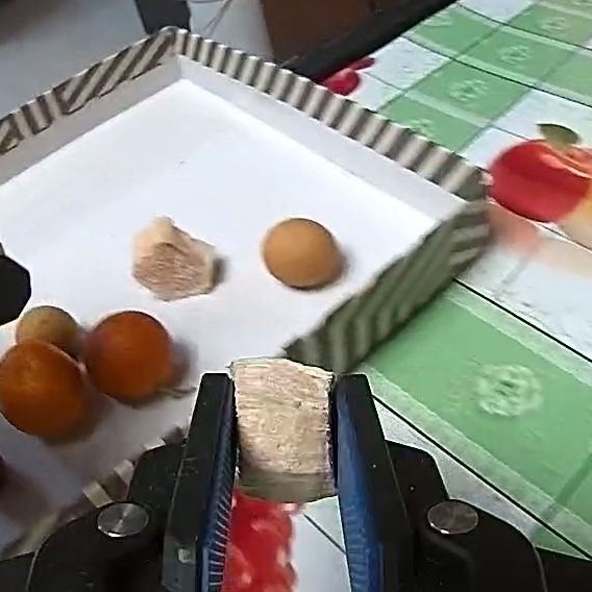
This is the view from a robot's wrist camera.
[request] A card covers exactly one half of the image, left or right. Which half must it be if the brown round fruit at <129, 350> is hidden?
[reply] left
[request] If you covered the half of the photo that doesn't show the part of the tray at <188, 129>, which half would stay visible, right or left?
[reply] left
